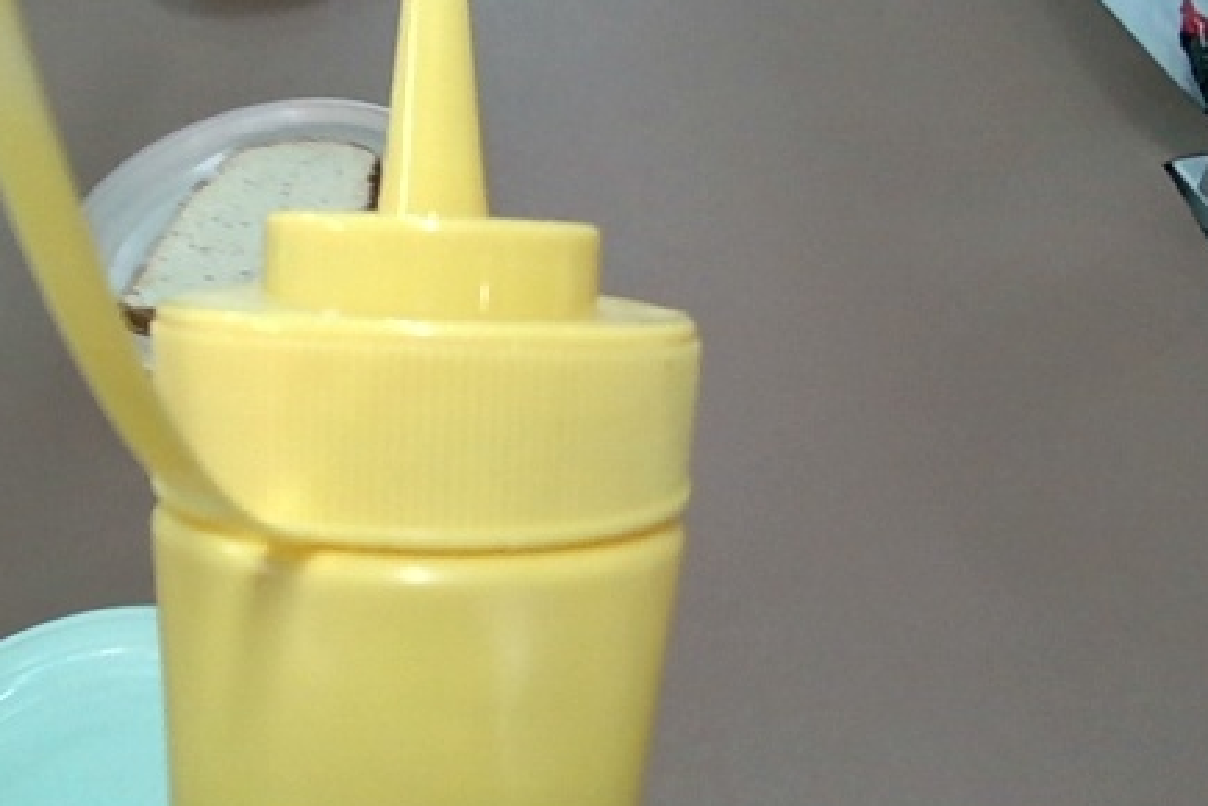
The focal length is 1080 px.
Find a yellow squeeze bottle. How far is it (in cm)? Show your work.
Location: (412, 648)
Edges: (159, 501), (684, 501)
Span in pixels = 684 − 159 = 525 px
Actual span ≈ 4.7 cm
Depth = focal length × actual span ÷ span in pixels = 1080 × 4.7 ÷ 525 = 9.7 cm
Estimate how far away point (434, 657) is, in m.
0.090
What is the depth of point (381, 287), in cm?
9.0
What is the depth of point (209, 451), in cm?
8.8
